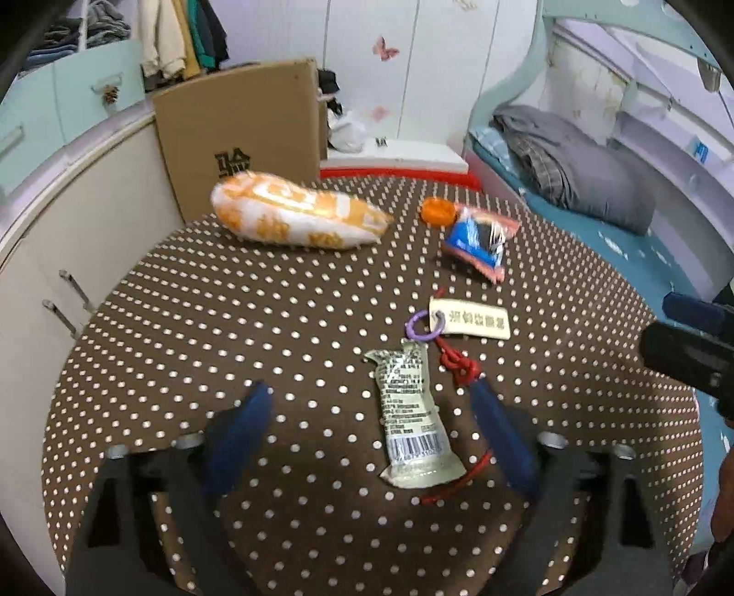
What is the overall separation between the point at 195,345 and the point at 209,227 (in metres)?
0.122

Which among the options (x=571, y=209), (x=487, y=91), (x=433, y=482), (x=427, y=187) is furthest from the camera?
(x=487, y=91)

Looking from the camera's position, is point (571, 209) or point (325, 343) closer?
point (325, 343)

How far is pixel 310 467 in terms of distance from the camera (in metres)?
0.110

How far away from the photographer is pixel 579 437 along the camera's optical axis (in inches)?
4.66

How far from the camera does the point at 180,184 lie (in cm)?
64.1

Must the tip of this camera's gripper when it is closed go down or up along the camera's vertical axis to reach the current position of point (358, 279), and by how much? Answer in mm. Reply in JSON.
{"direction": "up", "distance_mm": 52}

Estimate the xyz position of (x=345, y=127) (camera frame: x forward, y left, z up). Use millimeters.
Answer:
(1018, 100, 756)

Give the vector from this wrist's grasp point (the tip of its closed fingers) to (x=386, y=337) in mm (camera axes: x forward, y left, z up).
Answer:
(28, -10, 17)

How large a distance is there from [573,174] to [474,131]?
0.635 meters

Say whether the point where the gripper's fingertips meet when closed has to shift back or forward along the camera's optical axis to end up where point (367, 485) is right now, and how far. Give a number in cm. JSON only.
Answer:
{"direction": "back", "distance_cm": 2.4}

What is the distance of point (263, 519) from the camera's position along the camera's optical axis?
91 millimetres

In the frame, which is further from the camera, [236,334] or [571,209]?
[571,209]

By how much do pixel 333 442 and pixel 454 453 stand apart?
5.8cm

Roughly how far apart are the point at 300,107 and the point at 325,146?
0.488 m

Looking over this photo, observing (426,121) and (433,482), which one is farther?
(426,121)

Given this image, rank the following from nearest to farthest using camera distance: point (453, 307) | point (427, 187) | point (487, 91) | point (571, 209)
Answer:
point (453, 307) → point (427, 187) → point (571, 209) → point (487, 91)

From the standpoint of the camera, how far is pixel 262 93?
1.649 feet

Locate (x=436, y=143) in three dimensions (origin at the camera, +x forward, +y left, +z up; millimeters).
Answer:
(1297, -358, 866)

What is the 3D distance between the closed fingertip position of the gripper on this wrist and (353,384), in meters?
0.012

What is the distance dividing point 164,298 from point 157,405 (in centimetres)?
8.3

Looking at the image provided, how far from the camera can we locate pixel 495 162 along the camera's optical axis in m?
1.124

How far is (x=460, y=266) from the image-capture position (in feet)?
0.657

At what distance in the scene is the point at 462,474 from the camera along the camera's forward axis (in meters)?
0.108

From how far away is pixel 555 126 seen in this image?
3.165 ft

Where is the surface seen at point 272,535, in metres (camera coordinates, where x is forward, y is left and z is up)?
(0.087, 0.042, -0.100)

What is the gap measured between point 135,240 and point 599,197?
63.76 inches
